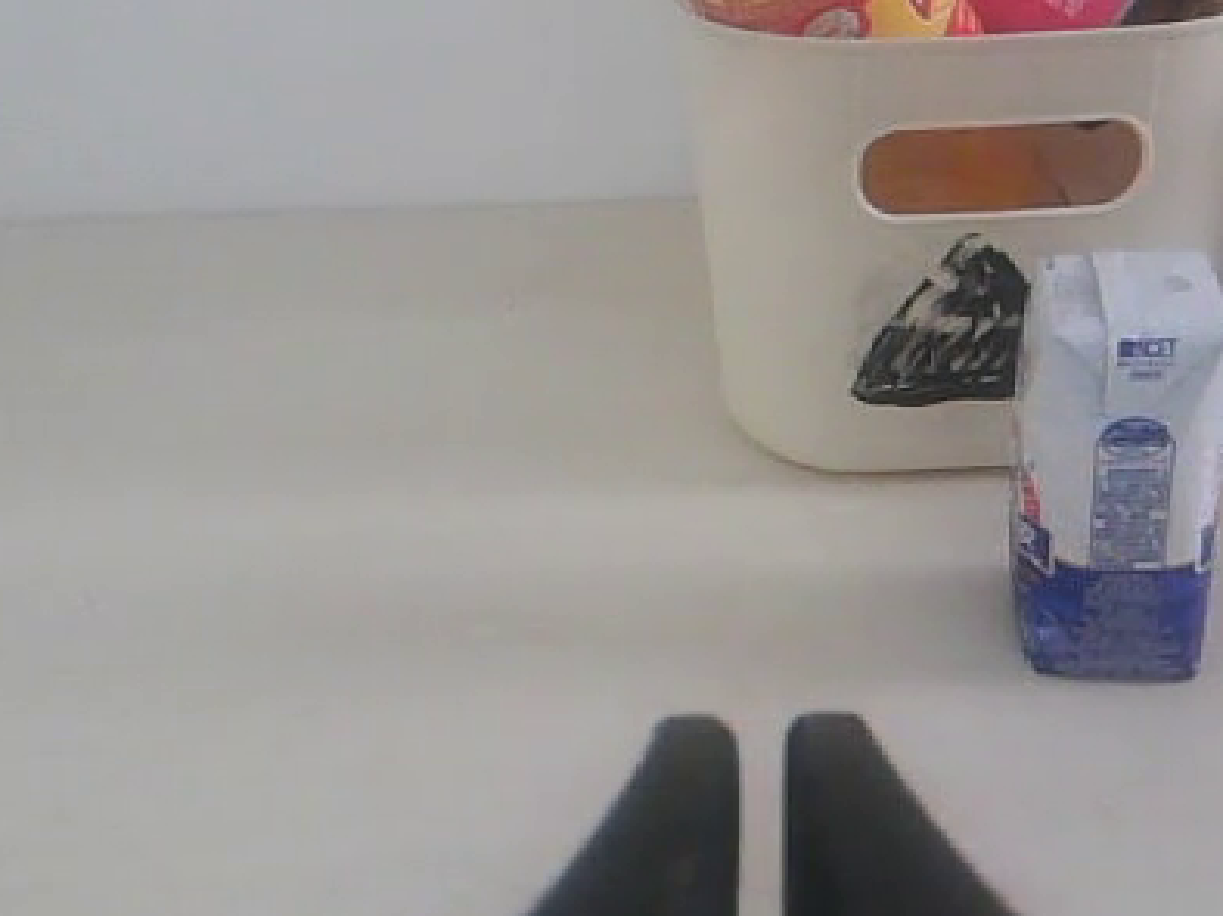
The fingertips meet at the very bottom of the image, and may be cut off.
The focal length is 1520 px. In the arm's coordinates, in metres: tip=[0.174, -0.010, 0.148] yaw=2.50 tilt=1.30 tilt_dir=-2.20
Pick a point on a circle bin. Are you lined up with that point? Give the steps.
Circle bin: at (867, 305)
Where the gripper would land if it went straight down: below the picture
Offset right in the picture ≈ 0.024 m
Offset up in the picture ≈ 0.311 m
Picture right, in the arm's axes = (cos(yaw), sin(yaw)) = (cos(2.50), sin(2.50)) = (-0.801, 0.598)
Picture up, in the arm's axes = (-sin(yaw), cos(yaw)) = (-0.598, -0.801)
Move = offset right × picture right + offset up × picture up = 0.024 × (-0.801, 0.598) + 0.311 × (-0.598, -0.801) = (-0.205, -0.235) m
Goal = tip + move = (0.174, -0.010) + (-0.205, -0.235) = (-0.031, -0.245) m
Length of the move = √((-0.205)² + (-0.235)²) = 0.312 m
Lined up (within 0.02 m)? 0.312 ≥ 0.02, so no
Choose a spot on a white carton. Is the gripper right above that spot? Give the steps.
White carton: at (1128, 340)
Where the gripper would land if it went straight down: below the picture
Offset right in the picture ≈ 0.077 m
Offset up in the picture ≈ 0.220 m
Picture right, in the arm's axes = (cos(yaw), sin(yaw)) = (cos(2.50), sin(2.50)) = (-0.801, 0.598)
Picture up, in the arm's axes = (-sin(yaw), cos(yaw)) = (-0.598, -0.801)
Move = offset right × picture right + offset up × picture up = 0.077 × (-0.801, 0.598) + 0.220 × (-0.598, -0.801) = (-0.193, -0.130) m
Goal = tip + move = (0.174, -0.010) + (-0.193, -0.130) = (-0.019, -0.140) m
Length of the move = √((-0.193)² + (-0.130)²) = 0.233 m
Lined up (within 0.02 m)? 0.233 ≥ 0.02, so no
